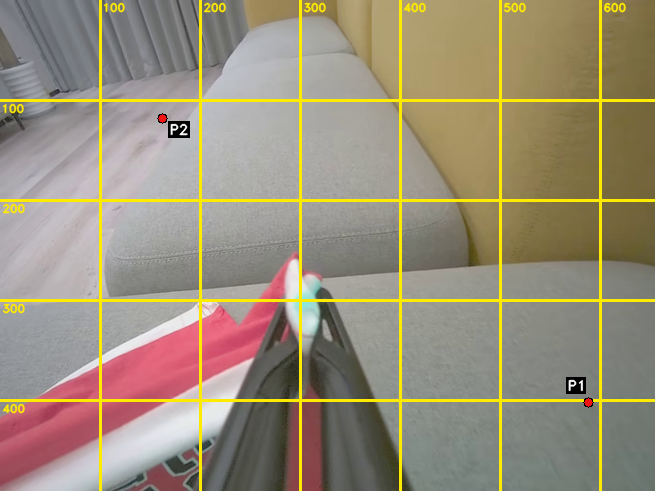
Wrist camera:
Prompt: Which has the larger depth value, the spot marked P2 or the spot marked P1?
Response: the spot marked P2

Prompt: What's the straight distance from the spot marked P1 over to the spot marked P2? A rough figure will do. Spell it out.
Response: two hundred forty-two centimetres

